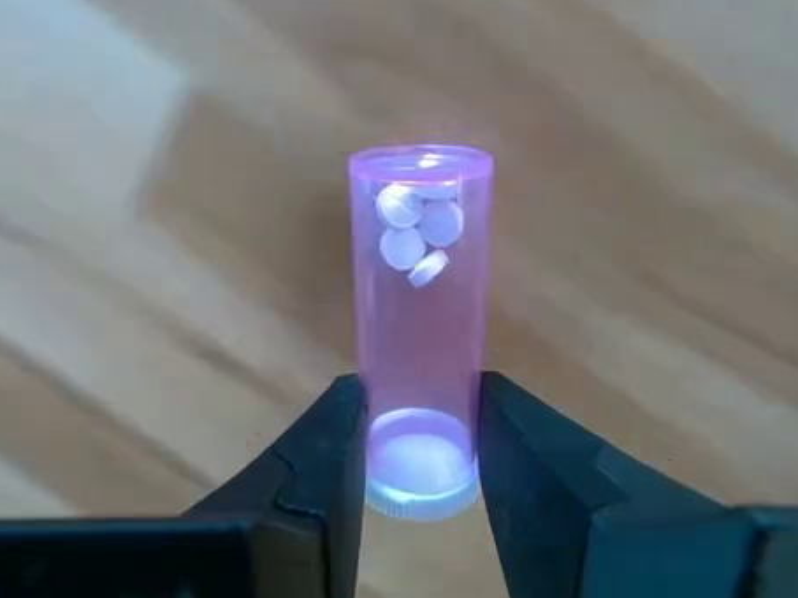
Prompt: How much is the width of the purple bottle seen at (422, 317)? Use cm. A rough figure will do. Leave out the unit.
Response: 2

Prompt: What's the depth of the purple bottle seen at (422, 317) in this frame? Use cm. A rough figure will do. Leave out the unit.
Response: 10

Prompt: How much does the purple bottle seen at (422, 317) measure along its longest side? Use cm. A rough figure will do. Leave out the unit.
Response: 7

